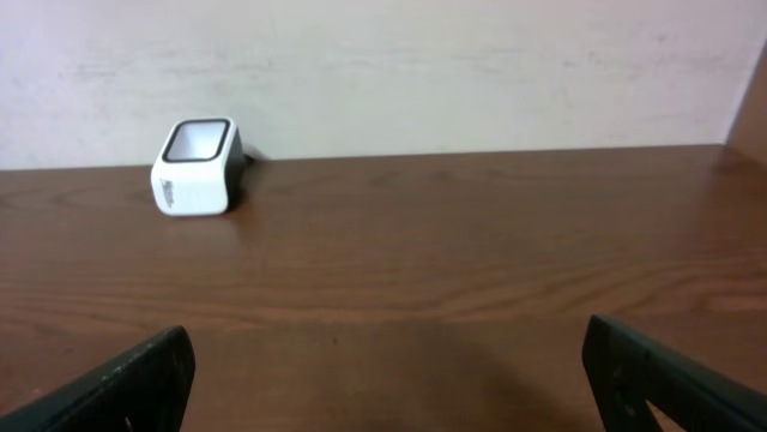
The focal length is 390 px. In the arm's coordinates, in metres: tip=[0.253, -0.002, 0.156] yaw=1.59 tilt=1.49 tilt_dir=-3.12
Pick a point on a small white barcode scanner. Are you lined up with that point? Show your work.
Small white barcode scanner: at (198, 167)
Going straight down, the gripper lands: below the image
Error right in the image ~ -0.215 m
Error up in the image ~ 0.346 m
Image right, in the arm's axes = (cos(yaw), sin(yaw)) = (cos(1.59), sin(1.59)) = (-0.019, 1.000)
Image up, in the arm's axes = (-sin(yaw), cos(yaw)) = (-1.000, -0.019)
Move = error right * image right + error up * image up = -0.215 * (-0.019, 1.000) + 0.346 * (-1.000, -0.019) = (-0.342, -0.222) m
Goal = tip + move = (0.253, -0.002) + (-0.342, -0.222) = (-0.089, -0.224) m
Length of the move = sqrt((-0.342)**2 + (-0.222)**2) = 0.408 m
Lined up (within 0.02 m)? 0.408 >= 0.02, so no
